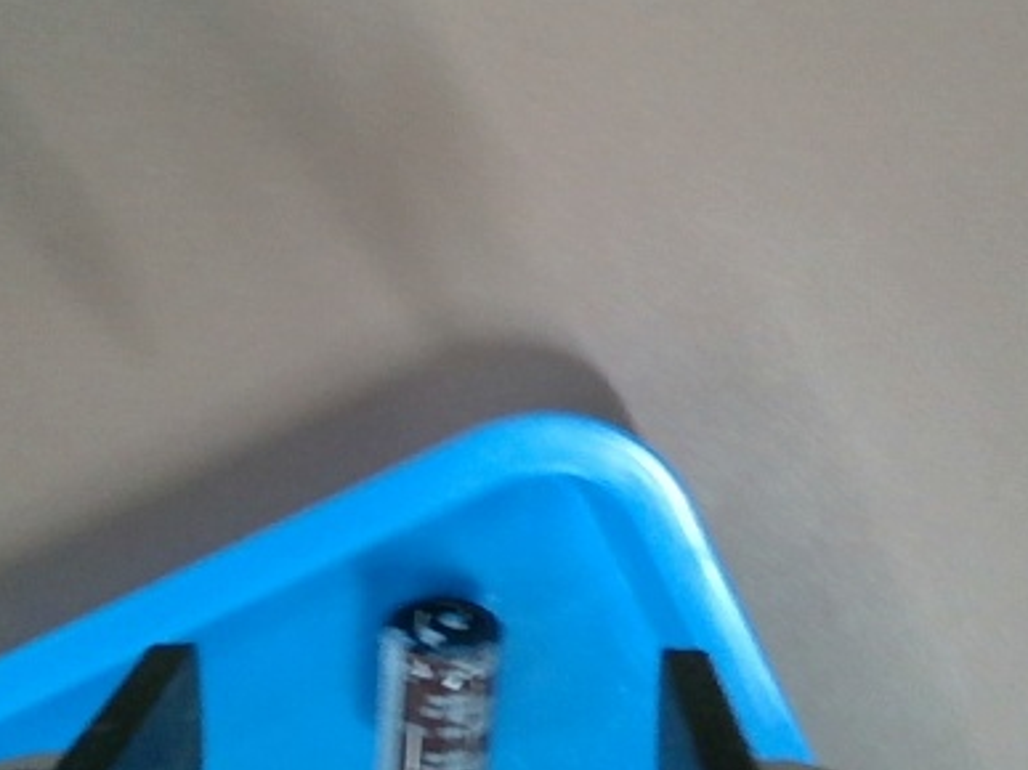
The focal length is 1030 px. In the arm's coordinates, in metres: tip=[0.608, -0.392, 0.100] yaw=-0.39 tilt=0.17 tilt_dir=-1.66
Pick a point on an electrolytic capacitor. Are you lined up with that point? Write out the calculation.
Electrolytic capacitor: at (439, 649)
Spot straight below the gripper: (430, 526)
Gap right in the picture ≈ 0.001 m
Gap up in the picture ≈ -0.034 m
Picture right, in the arm's axes = (cos(yaw), sin(yaw)) = (cos(-0.39), sin(-0.39)) = (0.925, -0.380)
Picture up, in the arm's axes = (-sin(yaw), cos(yaw)) = (0.380, 0.925)
Move = gap right × picture right + gap up × picture up = 0.001 × (0.925, -0.380) + (-0.034) × (0.380, 0.925) = (-0.012, -0.032) m
Goal = tip + move = (0.608, -0.392) + (-0.012, -0.032) = (0.596, -0.424) m
Length of the move = √((-0.012)² + (-0.032)²) = 0.034 m
Lined up (within 0.02 m)? 0.034 ≥ 0.02, so no
